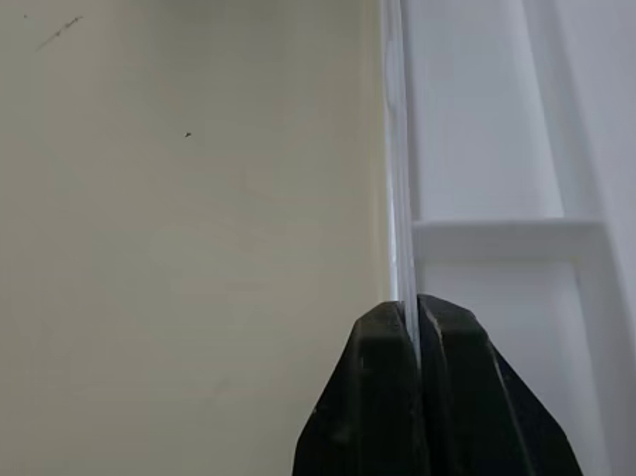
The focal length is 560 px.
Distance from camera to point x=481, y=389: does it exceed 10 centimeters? nope
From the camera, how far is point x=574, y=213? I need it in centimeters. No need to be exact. about 11 centimeters
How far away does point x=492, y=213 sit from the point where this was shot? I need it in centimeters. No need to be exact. about 11 centimeters
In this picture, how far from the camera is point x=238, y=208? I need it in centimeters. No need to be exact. about 12 centimeters
